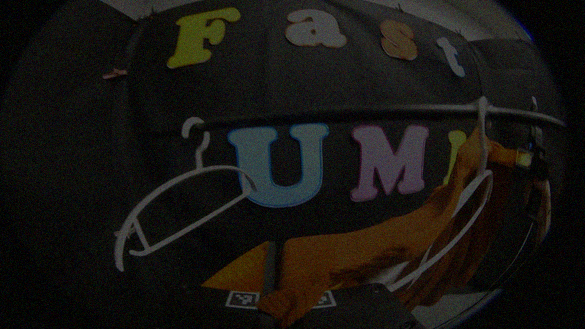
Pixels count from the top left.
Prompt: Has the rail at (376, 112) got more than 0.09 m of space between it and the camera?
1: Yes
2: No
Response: 1

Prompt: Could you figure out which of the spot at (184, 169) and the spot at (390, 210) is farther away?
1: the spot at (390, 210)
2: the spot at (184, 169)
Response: 1

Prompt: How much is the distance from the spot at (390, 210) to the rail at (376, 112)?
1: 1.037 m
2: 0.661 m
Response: 2

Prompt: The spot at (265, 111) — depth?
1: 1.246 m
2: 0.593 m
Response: 2

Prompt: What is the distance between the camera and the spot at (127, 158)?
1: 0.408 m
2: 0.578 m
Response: 2

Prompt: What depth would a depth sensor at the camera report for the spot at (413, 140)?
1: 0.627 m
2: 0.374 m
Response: 1

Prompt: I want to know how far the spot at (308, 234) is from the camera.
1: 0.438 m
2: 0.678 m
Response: 2

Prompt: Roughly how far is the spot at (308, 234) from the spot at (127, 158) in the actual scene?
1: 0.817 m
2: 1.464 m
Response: 1

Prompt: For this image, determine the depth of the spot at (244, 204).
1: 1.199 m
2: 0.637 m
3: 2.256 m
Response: 2

